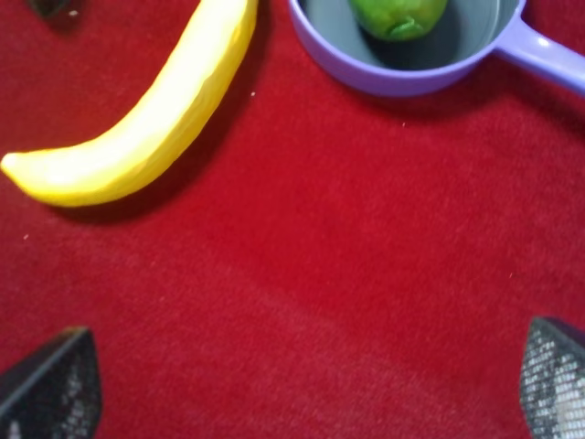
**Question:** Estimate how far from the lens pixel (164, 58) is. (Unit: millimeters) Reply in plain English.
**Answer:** The depth is 359 millimetres.

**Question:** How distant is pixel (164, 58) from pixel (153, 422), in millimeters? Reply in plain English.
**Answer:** My estimate is 223 millimetres.

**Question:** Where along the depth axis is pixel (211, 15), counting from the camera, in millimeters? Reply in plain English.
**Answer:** Somewhere near 331 millimetres.

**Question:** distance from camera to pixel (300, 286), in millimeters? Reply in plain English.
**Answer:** Depth: 336 millimetres.

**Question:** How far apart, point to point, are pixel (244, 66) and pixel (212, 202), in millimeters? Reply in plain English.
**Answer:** Around 92 millimetres, point to point.

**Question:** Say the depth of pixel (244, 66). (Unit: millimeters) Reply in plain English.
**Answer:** Roughly 360 millimetres from the viewpoint.

